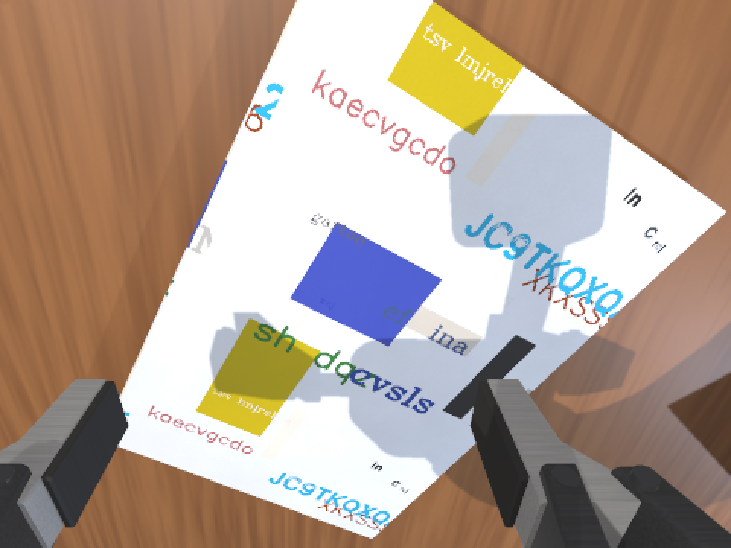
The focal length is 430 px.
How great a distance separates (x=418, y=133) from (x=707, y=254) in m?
0.13

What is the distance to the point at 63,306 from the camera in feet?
0.62

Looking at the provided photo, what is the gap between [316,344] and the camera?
0.19 m

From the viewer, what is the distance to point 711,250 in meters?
0.18

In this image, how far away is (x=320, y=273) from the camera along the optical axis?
0.17 metres

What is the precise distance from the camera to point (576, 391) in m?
0.22

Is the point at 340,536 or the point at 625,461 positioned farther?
the point at 340,536

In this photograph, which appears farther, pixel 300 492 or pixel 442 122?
pixel 300 492

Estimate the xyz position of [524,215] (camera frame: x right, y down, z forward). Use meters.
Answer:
(0.058, -0.022, 0.165)

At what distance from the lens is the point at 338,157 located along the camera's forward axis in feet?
0.50

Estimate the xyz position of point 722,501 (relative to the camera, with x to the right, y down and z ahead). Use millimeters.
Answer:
(207, 132, 267)

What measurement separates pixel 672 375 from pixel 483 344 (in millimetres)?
100

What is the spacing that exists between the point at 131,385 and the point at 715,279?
26.3 centimetres

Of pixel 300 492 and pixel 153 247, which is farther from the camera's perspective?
pixel 300 492

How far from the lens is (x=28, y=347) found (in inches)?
7.80

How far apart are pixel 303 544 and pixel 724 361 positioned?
25.7 cm

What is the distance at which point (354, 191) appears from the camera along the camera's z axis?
158 millimetres
